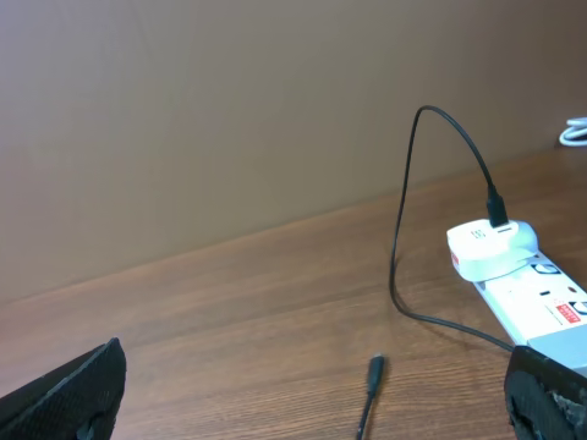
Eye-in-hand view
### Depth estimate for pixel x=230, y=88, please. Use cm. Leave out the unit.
56.5

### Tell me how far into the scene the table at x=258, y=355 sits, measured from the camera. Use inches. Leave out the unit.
15.4

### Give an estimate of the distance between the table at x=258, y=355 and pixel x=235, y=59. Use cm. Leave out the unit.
38.9

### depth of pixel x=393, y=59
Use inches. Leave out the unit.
20.9

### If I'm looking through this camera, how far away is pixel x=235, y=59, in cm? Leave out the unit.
54.7

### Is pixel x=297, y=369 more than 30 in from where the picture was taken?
no

